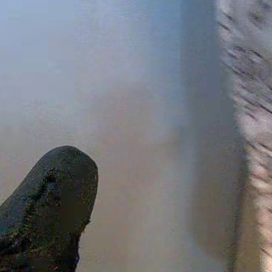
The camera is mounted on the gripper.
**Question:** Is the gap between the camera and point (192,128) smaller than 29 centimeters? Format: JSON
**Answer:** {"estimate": false}

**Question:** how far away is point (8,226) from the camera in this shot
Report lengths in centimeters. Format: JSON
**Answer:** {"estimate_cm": 6.8}

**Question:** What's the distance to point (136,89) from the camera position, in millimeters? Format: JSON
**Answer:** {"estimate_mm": 368}

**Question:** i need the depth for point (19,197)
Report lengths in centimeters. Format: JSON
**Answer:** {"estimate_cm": 7.6}

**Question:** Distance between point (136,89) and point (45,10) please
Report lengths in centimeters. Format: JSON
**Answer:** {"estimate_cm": 11.6}

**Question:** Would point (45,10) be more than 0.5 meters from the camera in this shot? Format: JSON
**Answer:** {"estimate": false}

